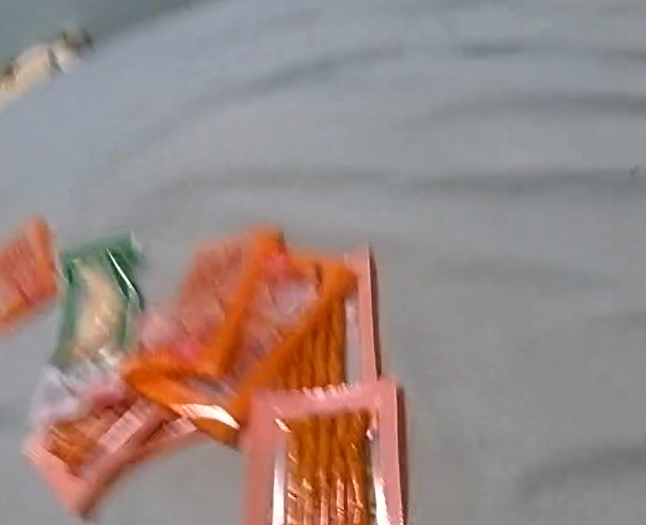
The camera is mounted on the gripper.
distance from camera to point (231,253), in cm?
Approximately 28.7cm.
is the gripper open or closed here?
the gripper isn't visible in this photo, so you can't tell.
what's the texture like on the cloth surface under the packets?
it's mostly smooth with some soft wrinkles running across it.
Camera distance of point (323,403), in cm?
20.9cm.
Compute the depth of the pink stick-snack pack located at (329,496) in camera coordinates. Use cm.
Depth: 17.7cm.
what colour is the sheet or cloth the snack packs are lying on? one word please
grey
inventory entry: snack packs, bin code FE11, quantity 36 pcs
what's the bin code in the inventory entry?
the bin code is FE11.
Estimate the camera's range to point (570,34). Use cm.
I'd estimate 40.5cm.
